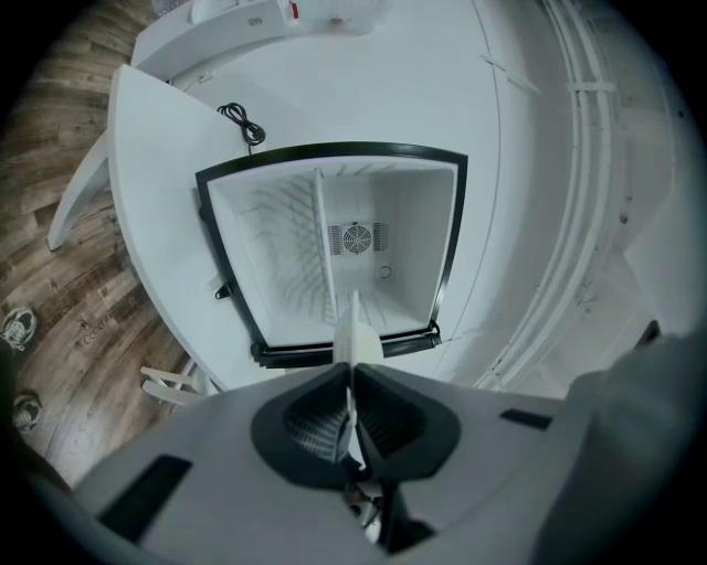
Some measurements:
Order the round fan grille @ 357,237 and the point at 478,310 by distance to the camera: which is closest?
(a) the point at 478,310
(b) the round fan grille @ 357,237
(b) the round fan grille @ 357,237
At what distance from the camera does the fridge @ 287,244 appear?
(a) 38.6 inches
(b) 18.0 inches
(b) 18.0 inches
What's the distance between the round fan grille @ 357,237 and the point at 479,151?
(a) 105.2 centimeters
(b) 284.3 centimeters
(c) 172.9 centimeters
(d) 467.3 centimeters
(a) 105.2 centimeters
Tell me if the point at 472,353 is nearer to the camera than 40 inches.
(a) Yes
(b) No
(b) No
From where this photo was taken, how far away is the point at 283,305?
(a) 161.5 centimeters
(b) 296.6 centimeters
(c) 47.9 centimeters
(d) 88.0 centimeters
(c) 47.9 centimeters
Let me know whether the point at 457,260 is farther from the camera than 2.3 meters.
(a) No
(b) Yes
(a) No
